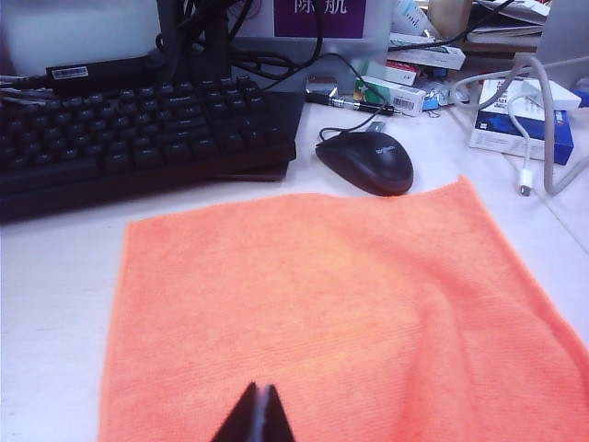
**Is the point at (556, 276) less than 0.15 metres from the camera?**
No

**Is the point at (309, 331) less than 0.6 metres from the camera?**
Yes

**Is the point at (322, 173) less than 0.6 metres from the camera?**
Yes

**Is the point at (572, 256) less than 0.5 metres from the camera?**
Yes

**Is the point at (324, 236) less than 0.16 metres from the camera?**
No

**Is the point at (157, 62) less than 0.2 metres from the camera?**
No

